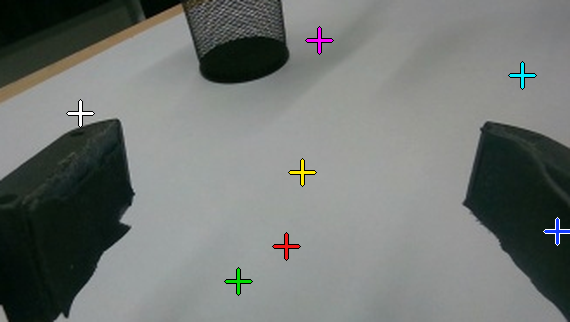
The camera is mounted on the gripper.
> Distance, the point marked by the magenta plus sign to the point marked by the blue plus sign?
Approximately 31.7 cm.
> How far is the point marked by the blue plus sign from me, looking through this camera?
Approximately 7.2 cm.
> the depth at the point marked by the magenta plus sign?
Approximately 36.1 cm.
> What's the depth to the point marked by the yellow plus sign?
Approximately 22.1 cm.
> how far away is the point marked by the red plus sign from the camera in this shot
Approximately 18.1 cm.
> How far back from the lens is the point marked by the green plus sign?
Approximately 16.9 cm.
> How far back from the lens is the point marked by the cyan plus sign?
Approximately 27.0 cm.
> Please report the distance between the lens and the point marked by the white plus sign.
Approximately 31.4 cm.
